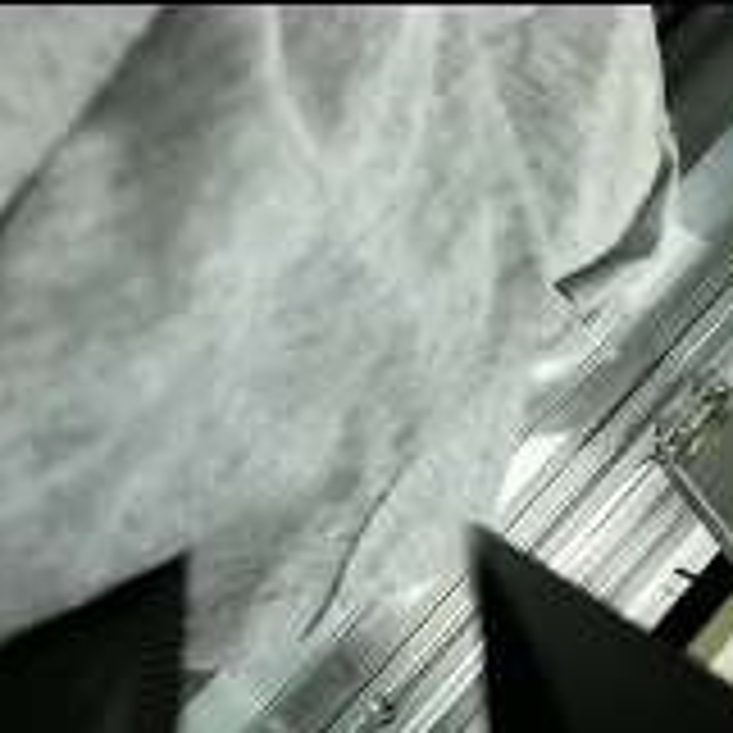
From where this photo was taken, how far away is the spot at pixel column 689, row 330?
Answer:
15.0 in.
nearer the camera? the spot at pixel column 703, row 320 or the spot at pixel column 680, row 562
Answer:
The spot at pixel column 703, row 320.
Is it more than 8 in from the camera to the spot at pixel column 644, row 484? Write 1 for yes and 0 for no.
Answer:
1
What's the distance from my viewpoint to the spot at pixel column 630, row 389?
Answer:
14.6 in.
In three-dimensional space, how far apart are the spot at pixel column 680, row 562 and the spot at pixel column 689, row 330?
Answer:
6.1 in.
